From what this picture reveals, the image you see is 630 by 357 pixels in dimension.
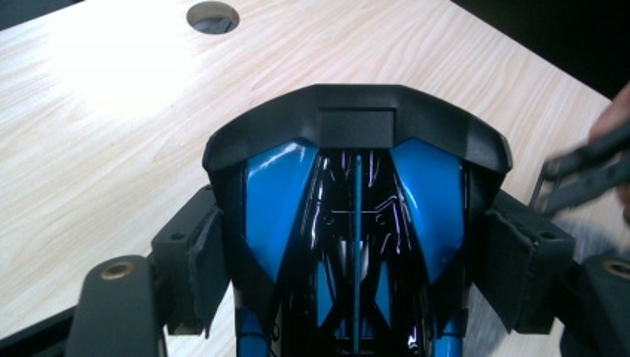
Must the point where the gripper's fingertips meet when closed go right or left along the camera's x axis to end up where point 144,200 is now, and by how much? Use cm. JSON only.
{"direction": "left", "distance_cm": 12.5}

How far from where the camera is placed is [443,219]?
7.1 cm

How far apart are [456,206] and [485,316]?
0.628ft

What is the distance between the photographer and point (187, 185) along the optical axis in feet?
0.744

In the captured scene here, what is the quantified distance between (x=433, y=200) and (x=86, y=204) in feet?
0.731

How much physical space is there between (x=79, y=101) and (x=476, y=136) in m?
0.279

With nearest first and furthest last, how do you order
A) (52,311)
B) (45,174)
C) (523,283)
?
1. (523,283)
2. (52,311)
3. (45,174)

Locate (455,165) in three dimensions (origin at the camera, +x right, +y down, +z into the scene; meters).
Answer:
(0.032, -0.003, 0.073)

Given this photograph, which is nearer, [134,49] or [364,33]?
[134,49]

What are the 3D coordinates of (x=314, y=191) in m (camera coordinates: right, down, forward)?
(0.000, 0.003, 0.073)

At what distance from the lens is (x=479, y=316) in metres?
0.218

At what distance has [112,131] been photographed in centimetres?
23.6

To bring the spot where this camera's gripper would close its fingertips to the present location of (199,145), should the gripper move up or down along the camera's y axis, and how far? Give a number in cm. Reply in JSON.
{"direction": "up", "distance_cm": 3.3}

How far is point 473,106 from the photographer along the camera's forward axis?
31.6 cm

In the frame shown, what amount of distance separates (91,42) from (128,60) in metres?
0.037

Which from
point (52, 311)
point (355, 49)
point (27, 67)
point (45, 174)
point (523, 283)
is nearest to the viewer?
point (523, 283)

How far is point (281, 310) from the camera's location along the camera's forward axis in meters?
0.073

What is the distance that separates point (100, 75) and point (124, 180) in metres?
0.102

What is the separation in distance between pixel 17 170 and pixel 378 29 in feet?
1.101

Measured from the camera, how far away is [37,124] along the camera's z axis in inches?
9.00

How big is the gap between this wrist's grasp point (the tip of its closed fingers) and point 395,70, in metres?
0.246

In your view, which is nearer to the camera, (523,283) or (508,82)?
(523,283)

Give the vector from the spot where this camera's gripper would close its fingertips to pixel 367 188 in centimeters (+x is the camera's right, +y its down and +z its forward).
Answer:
(0.2, -0.5, -4.1)

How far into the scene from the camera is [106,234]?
20.2cm

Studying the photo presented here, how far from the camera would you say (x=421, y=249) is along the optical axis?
0.071 metres

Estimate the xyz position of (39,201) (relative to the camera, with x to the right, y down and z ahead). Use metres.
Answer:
(-0.176, 0.014, 0.204)

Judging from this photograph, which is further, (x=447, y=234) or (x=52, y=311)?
(x=52, y=311)
